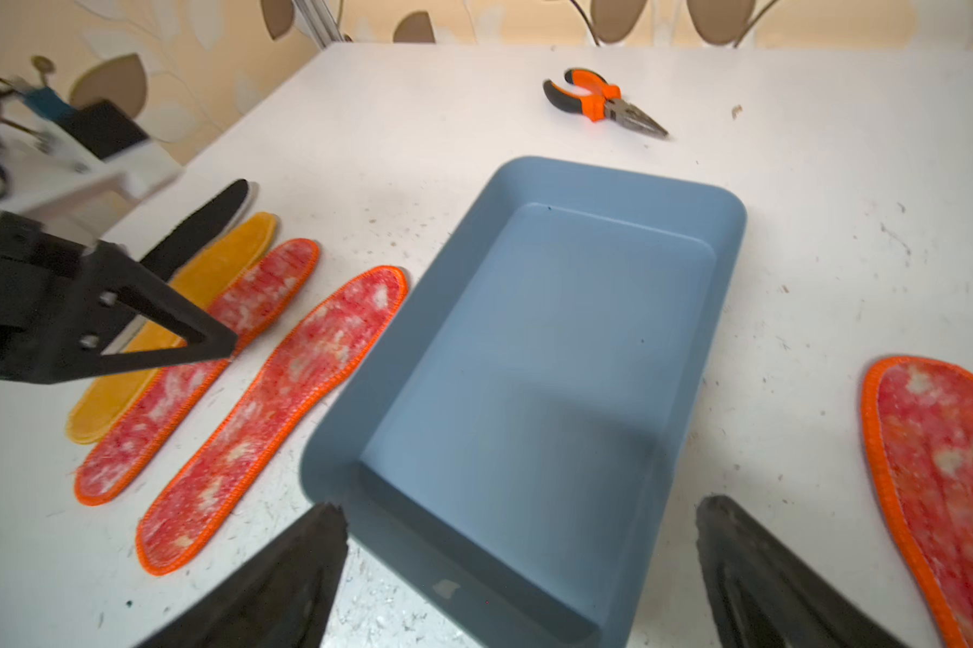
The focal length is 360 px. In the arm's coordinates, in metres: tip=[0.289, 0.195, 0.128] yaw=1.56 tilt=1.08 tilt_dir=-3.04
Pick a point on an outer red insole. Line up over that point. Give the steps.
Outer red insole: pixel (944, 433)
Going straight down, the gripper lands at: (560, 556)
Gap right in the picture: about 0.194 m
Gap up in the picture: about 0.047 m
Picture right, in the arm's axes = (cos(yaw), sin(yaw)) = (cos(1.56), sin(1.56)) = (0.011, 1.000)
Picture up, in the arm's axes = (-sin(yaw), cos(yaw)) = (-1.000, 0.011)
Move = gap right * picture right + gap up * picture up = 0.194 * (0.011, 1.000) + 0.047 * (-1.000, 0.011) = (-0.045, 0.195) m
New position = tip + move = (0.289, 0.195) + (-0.045, 0.195) = (0.244, 0.390) m
Distance to move = sqrt((-0.045)^2 + 0.195^2) = 0.200 m
Lined up already (within 0.02 m)? 0.200 >= 0.02, so no
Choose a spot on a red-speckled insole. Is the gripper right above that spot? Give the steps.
Red-speckled insole: pixel (324, 347)
Going straight down, the gripper lands at: (560, 556)
Gap right in the picture: about -0.177 m
Gap up in the picture: about 0.131 m
Picture right, in the arm's axes = (cos(yaw), sin(yaw)) = (cos(1.56), sin(1.56)) = (0.011, 1.000)
Picture up, in the arm's axes = (-sin(yaw), cos(yaw)) = (-1.000, 0.011)
Move = gap right * picture right + gap up * picture up = -0.177 * (0.011, 1.000) + 0.131 * (-1.000, 0.011) = (-0.133, -0.176) m
New position = tip + move = (0.289, 0.195) + (-0.133, -0.176) = (0.156, 0.019) m
Distance to move = sqrt((-0.133)^2 + (-0.176)^2) = 0.221 m
Lined up (within 0.02 m)? 0.221 >= 0.02, so no
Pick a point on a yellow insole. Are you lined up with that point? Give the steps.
Yellow insole: pixel (216, 266)
Going straight down, the gripper lands at: (560, 556)
Gap right in the picture: about -0.337 m
Gap up in the picture: about 0.236 m
Picture right, in the arm's axes = (cos(yaw), sin(yaw)) = (cos(1.56), sin(1.56)) = (0.011, 1.000)
Picture up, in the arm's axes = (-sin(yaw), cos(yaw)) = (-1.000, 0.011)
Move = gap right * picture right + gap up * picture up = -0.337 * (0.011, 1.000) + 0.236 * (-1.000, 0.011) = (-0.240, -0.334) m
New position = tip + move = (0.289, 0.195) + (-0.240, -0.334) = (0.049, -0.139) m
Distance to move = sqrt((-0.240)^2 + (-0.334)^2) = 0.411 m
Lined up (within 0.02 m)? 0.411 >= 0.02, so no
